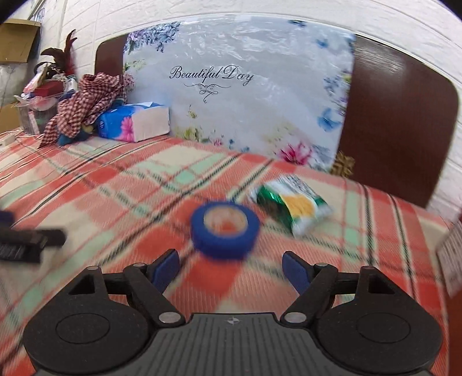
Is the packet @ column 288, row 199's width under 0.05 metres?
No.
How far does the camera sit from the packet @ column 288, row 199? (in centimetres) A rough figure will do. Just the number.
20
